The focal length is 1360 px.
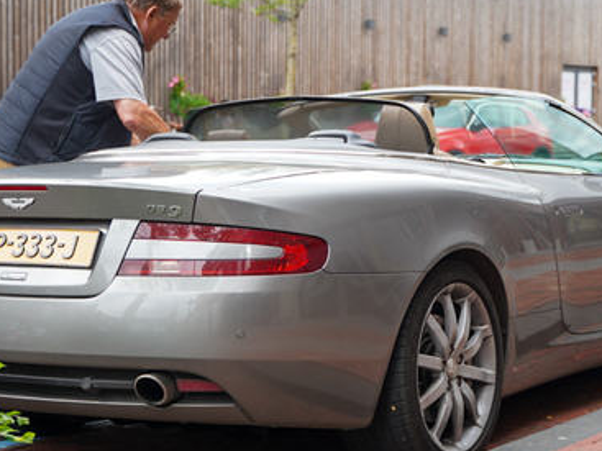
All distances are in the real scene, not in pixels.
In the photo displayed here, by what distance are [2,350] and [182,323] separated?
0.61m

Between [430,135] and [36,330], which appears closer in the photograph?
[36,330]

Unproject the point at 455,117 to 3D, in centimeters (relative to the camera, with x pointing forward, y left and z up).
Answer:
(569, -64, 45)

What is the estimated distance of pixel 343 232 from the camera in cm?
401

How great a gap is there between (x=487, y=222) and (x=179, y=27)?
20.9m

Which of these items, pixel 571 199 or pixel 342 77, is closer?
pixel 571 199

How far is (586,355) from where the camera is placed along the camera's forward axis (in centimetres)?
539

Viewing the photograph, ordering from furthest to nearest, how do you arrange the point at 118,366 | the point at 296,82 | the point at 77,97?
1. the point at 296,82
2. the point at 77,97
3. the point at 118,366

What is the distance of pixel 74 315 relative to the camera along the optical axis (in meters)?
3.89

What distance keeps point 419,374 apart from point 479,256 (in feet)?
1.65

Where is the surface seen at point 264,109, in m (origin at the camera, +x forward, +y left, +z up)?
(5.47, 0.14, 0.47)

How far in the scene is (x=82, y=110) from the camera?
19.1 ft

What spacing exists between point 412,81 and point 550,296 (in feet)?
87.4

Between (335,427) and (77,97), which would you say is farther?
(77,97)

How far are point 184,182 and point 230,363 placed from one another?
564 mm

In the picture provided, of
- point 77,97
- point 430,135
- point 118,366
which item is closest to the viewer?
point 118,366

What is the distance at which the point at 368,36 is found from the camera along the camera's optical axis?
97.8ft

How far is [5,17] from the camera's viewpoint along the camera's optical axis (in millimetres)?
21294

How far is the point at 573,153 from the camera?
19.2ft

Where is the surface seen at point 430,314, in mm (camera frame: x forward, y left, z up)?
(4363, -416, -284)

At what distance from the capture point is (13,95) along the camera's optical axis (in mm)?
5931

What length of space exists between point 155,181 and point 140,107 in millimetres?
1755

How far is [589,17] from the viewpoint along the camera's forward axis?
39422 millimetres
